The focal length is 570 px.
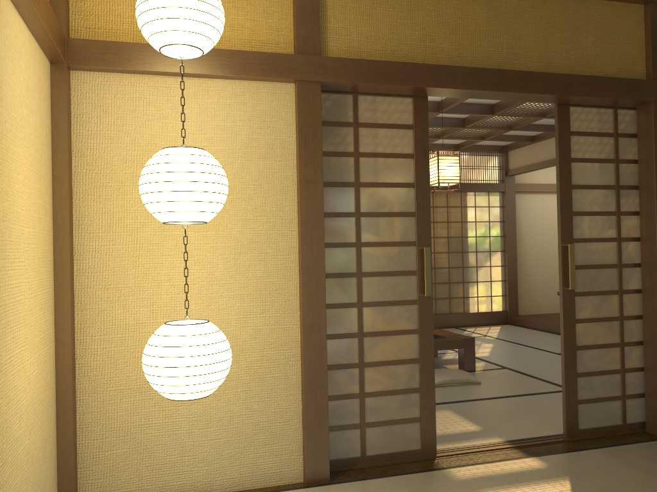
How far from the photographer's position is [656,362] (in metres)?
3.80

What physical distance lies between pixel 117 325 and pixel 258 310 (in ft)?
2.40

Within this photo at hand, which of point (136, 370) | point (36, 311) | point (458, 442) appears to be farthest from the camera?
point (458, 442)

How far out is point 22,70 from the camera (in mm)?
2246

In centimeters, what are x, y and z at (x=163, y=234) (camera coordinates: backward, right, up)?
(-299, -86, 6)

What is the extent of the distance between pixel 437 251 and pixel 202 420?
22.2ft

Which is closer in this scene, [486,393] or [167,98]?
[167,98]

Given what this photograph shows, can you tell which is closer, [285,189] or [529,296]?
[285,189]

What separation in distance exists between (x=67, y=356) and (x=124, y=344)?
277mm

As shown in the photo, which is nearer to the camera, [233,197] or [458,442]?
[233,197]

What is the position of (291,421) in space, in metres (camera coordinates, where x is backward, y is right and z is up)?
(-3.15, -0.20, -0.98)

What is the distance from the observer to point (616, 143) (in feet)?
12.8

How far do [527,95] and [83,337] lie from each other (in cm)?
293

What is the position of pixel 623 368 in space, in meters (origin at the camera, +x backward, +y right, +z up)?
(-3.89, 2.02, -0.84)

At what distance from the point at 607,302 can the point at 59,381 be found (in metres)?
3.40

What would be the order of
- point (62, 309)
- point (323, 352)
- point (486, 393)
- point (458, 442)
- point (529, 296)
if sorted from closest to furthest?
point (62, 309), point (323, 352), point (458, 442), point (486, 393), point (529, 296)

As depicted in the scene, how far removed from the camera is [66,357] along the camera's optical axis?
276cm

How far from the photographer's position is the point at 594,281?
12.6 ft

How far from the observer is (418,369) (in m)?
3.50

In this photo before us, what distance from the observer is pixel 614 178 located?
12.8ft

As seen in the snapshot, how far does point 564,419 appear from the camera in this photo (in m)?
3.77

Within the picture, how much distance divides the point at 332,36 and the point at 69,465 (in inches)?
104

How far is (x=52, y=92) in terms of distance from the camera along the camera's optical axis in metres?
2.77
